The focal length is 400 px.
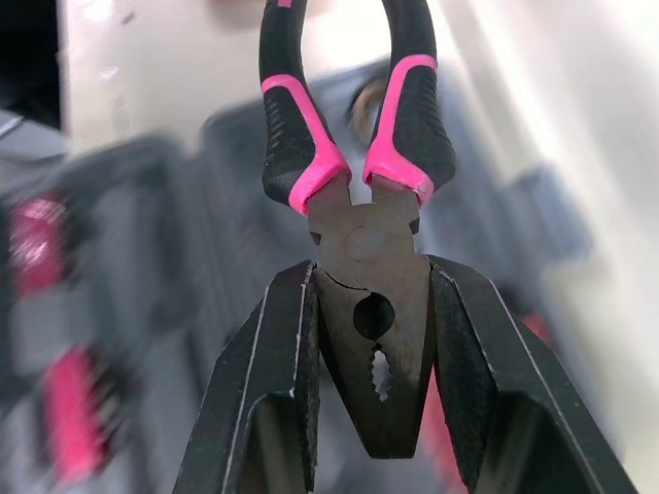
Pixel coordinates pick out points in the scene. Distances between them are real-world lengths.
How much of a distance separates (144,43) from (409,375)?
236 millimetres

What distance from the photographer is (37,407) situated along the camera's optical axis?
0.523 feet

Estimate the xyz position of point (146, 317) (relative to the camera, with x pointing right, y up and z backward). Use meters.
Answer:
(-0.078, -0.030, -0.171)

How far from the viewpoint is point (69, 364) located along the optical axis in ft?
0.535

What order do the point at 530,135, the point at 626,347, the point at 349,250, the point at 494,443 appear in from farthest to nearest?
the point at 530,135 → the point at 626,347 → the point at 349,250 → the point at 494,443

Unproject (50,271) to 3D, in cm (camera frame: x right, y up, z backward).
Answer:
(-12.3, -1.0, -17.5)

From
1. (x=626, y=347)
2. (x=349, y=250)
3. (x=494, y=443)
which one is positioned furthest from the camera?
(x=626, y=347)

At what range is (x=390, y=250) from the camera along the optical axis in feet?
0.274

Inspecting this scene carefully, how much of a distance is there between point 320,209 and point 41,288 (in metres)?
0.150

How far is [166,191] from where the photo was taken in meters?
0.186

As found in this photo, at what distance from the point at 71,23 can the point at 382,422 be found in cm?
27.6

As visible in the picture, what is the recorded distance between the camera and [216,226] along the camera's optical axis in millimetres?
178

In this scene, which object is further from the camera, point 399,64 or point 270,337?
point 399,64

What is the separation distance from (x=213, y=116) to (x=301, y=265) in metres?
0.125

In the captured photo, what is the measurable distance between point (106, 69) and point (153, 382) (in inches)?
6.79

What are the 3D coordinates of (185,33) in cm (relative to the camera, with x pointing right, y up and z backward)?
(-8.1, 12.0, -22.4)

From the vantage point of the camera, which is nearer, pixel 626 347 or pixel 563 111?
pixel 626 347

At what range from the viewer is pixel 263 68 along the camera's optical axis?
0.105m

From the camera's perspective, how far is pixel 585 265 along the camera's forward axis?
17.3 cm

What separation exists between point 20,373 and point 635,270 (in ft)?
0.861

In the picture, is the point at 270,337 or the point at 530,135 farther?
the point at 530,135

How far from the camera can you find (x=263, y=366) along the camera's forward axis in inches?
2.40

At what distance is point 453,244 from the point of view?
172 millimetres
